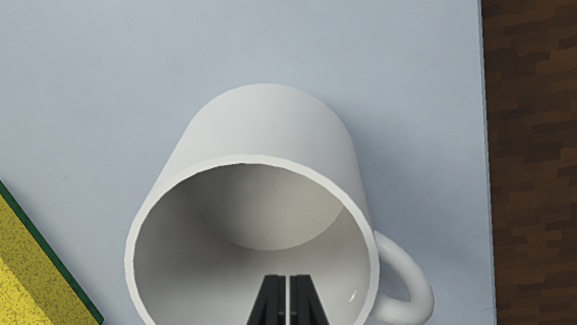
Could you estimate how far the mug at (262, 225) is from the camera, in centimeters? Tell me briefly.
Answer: 30.8 centimeters or so.
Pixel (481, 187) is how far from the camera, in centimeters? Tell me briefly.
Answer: Roughly 30.2 centimeters.
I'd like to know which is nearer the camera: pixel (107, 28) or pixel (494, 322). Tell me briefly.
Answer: Pixel (107, 28) is the nearer one.
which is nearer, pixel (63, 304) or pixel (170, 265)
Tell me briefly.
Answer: Going with pixel (170, 265).
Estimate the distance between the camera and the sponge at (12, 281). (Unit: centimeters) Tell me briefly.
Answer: That's 28.3 centimeters.
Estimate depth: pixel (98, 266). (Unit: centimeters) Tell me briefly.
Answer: About 32.3 centimeters from the camera.
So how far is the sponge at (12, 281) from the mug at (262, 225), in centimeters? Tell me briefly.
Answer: Around 11.9 centimeters, point to point.
